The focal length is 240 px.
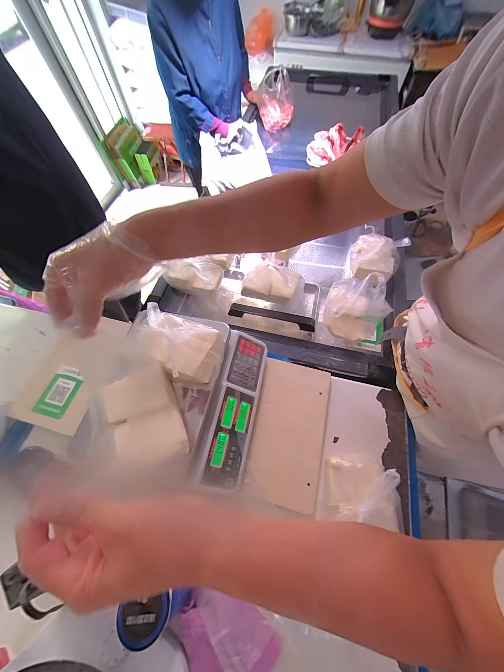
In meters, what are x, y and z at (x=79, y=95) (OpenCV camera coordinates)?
(-1.302, -1.818, 1.796)

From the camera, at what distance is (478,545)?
22.4 cm

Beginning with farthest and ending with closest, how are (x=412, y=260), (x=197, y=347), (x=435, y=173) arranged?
(x=412, y=260) > (x=197, y=347) > (x=435, y=173)

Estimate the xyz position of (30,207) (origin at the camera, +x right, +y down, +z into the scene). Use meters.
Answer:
(-0.608, -0.351, 0.652)

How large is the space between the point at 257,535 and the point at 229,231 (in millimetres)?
334

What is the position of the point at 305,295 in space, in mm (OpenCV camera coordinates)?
(234, -173, 1031)

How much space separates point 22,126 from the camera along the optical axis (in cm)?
59.0

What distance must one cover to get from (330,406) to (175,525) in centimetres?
45.4

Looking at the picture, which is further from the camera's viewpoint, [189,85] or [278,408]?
[189,85]

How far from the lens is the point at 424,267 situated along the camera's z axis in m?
1.256

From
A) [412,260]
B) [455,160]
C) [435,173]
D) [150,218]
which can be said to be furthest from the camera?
[412,260]

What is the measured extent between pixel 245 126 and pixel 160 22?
42.7 cm

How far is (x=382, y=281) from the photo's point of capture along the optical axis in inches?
25.85

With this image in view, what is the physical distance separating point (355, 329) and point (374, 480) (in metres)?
0.379

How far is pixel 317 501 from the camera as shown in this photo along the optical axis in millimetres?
473

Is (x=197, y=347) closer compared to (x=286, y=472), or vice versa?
(x=197, y=347)

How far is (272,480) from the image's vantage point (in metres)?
0.491

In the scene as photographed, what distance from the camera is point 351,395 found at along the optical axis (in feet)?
1.931

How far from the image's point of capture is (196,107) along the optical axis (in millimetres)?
1107

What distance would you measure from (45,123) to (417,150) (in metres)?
0.932

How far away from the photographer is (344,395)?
586 mm

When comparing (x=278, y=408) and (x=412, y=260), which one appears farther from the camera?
(x=412, y=260)

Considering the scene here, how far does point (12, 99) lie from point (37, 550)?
91.8 centimetres
